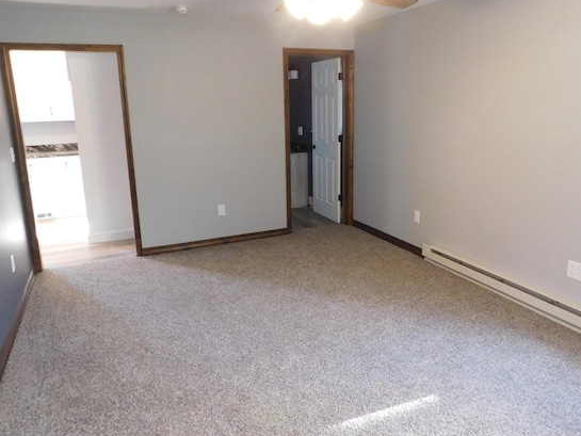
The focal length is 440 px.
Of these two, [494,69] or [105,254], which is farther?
[105,254]

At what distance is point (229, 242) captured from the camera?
4.85 metres

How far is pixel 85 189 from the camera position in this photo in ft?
16.3

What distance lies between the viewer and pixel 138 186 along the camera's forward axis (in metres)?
4.36

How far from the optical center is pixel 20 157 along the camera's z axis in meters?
3.93

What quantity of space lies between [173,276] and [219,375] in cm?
163

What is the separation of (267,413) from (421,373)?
2.92ft

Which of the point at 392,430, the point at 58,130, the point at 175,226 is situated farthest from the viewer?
the point at 58,130

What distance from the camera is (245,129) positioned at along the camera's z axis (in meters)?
4.66

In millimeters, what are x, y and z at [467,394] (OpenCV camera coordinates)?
(910, 908, 2256)

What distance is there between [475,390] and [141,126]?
356cm

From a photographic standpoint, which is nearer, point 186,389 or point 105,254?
point 186,389

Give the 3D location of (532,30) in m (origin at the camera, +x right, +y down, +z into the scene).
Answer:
(1.61, -1.25, 2.86)

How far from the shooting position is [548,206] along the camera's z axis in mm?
2925

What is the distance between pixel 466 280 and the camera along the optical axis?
12.0 ft

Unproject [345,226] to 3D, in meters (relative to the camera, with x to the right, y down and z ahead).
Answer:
(0.67, 0.10, 5.32)

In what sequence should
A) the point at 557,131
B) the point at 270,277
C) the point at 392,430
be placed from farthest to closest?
1. the point at 270,277
2. the point at 557,131
3. the point at 392,430

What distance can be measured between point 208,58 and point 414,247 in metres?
2.76

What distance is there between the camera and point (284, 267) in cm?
409

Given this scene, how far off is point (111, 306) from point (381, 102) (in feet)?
10.4

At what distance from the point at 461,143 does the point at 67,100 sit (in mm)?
5017

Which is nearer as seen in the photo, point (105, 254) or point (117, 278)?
point (117, 278)

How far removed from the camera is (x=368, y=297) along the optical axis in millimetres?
3403
